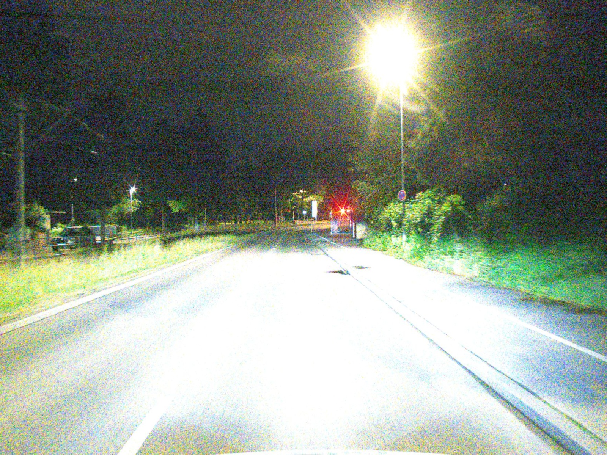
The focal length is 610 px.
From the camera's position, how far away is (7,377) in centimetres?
629

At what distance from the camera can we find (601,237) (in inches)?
517

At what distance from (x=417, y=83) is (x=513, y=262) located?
5.84 metres

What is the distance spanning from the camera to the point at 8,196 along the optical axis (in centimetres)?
7343

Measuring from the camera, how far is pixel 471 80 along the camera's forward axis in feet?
56.5

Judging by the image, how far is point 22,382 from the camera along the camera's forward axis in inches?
241

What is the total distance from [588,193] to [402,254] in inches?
484

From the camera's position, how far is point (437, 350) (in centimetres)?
761

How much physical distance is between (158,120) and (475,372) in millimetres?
69752

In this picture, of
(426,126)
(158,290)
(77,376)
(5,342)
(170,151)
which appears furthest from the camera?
(170,151)

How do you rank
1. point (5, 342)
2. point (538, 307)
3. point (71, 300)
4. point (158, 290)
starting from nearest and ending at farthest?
point (5, 342)
point (538, 307)
point (71, 300)
point (158, 290)

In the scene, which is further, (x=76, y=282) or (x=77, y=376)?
(x=76, y=282)

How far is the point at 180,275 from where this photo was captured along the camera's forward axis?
19164mm

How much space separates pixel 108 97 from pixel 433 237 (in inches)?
1370

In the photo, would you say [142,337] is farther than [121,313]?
No

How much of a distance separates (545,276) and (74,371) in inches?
399

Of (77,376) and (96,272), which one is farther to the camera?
(96,272)

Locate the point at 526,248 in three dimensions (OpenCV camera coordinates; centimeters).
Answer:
(488, 45, 1339)

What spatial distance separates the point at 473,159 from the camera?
2078 centimetres

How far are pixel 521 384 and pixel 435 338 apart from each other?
9.27ft

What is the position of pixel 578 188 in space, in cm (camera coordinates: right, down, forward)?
(587, -79, 1303)

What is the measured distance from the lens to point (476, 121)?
19.6 m

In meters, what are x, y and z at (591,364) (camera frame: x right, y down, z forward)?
(2.89, 1.31, 6.14)
